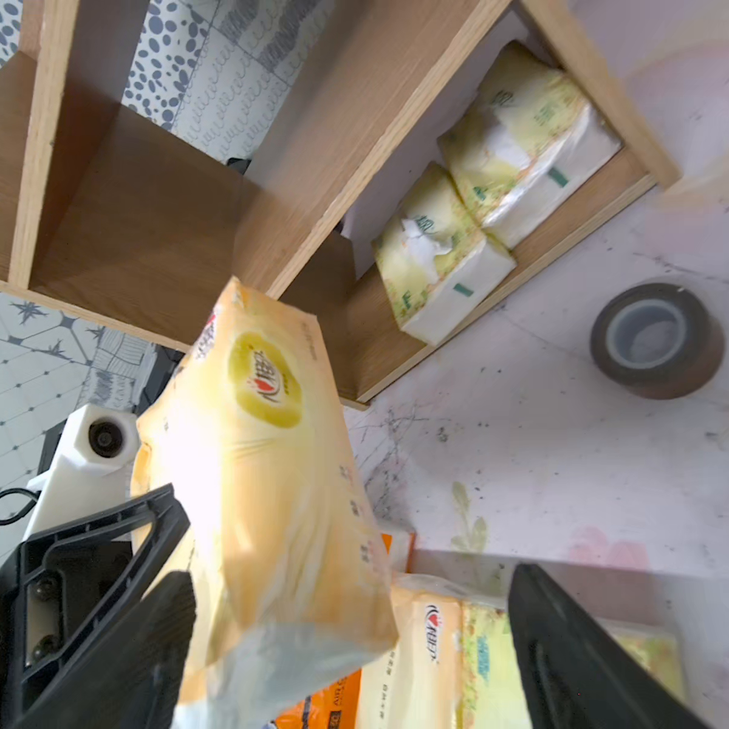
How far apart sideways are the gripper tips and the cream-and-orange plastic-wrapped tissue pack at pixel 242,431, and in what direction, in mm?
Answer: left by 30 mm
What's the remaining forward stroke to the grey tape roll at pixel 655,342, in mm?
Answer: 138 mm
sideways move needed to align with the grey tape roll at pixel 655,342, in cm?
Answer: right by 16.3 cm
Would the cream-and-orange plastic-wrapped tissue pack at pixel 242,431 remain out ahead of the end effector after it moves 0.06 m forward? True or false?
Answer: false
